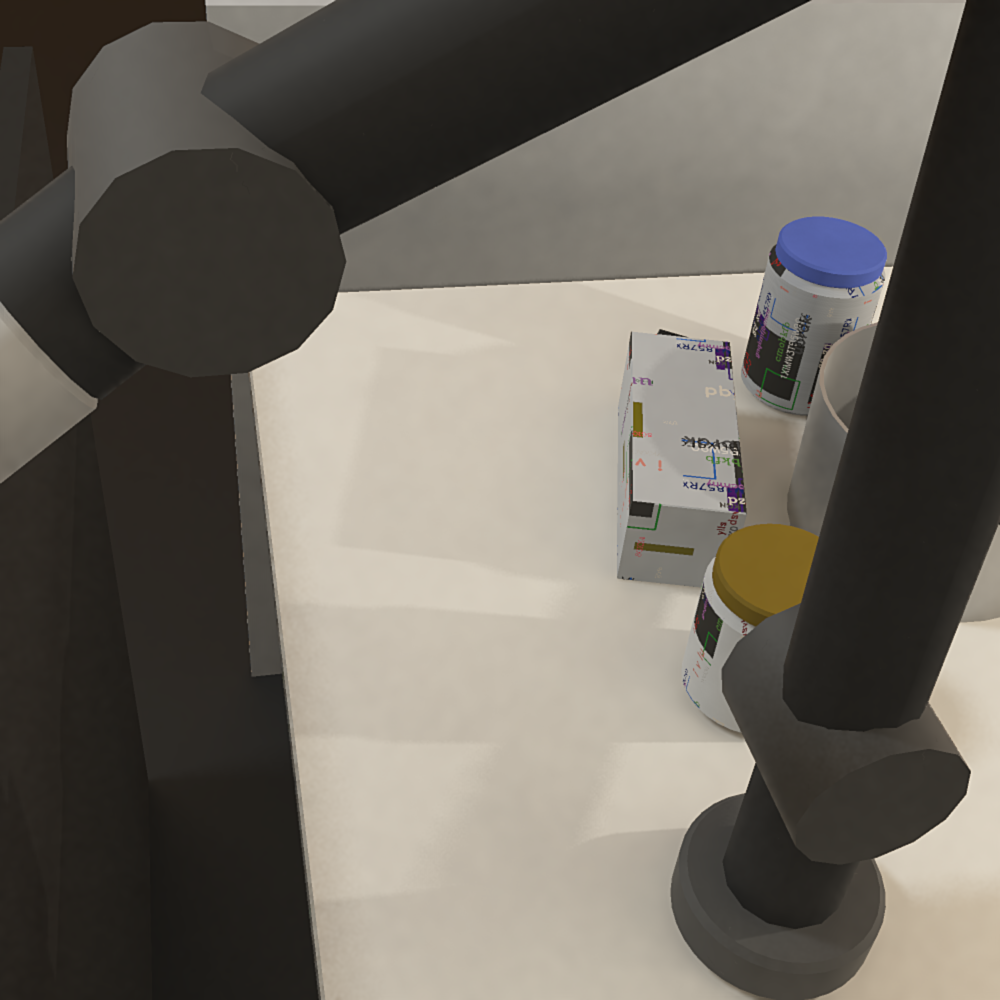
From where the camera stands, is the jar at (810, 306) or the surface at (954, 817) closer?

the surface at (954, 817)

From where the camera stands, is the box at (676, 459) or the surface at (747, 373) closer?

the box at (676, 459)

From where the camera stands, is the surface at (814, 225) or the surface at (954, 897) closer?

the surface at (954, 897)

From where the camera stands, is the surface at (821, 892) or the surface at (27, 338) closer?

the surface at (27, 338)

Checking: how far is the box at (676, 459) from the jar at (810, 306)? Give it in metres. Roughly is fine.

0.19 meters

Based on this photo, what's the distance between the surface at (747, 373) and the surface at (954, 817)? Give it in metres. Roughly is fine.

0.42 meters

